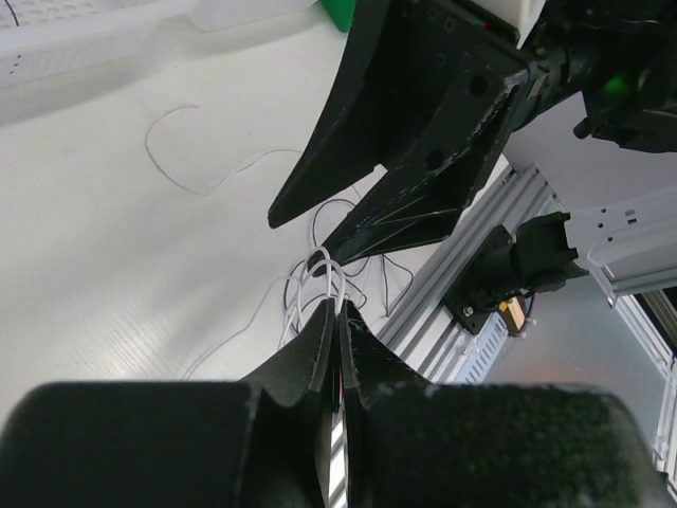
### Please compute the straight-line distance between the surface at (657,418) and the surface at (298,238). Answer in centimetres.
The direct distance between the surface at (657,418) and the surface at (298,238) works out to 76.6 cm.

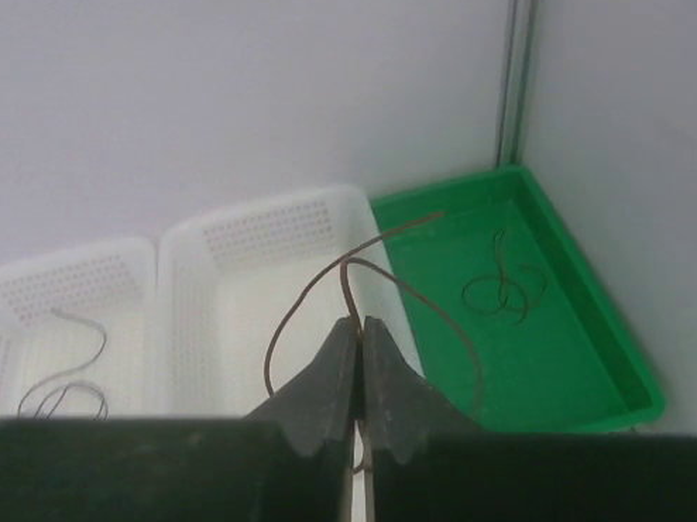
### Please compute the straight-line distance between the surface at (92,148) and the surface at (572,208). Answer in centimetres.
The direct distance between the surface at (92,148) and the surface at (572,208) works out to 56.9 cm.

